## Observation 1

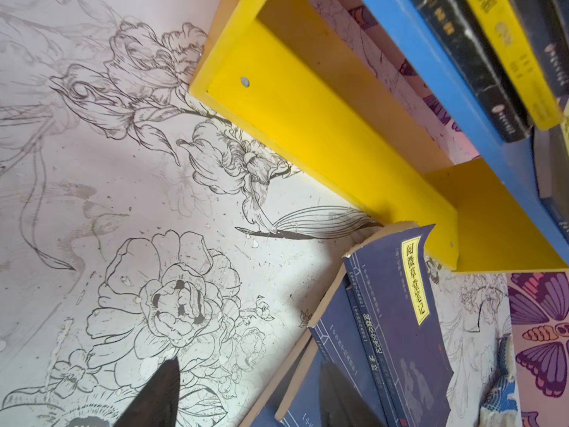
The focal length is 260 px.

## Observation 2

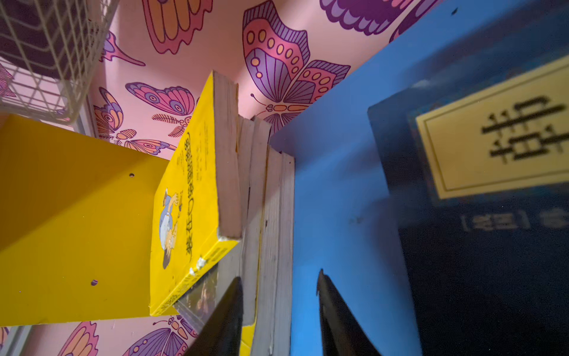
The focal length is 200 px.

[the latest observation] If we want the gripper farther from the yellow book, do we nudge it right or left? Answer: Right.
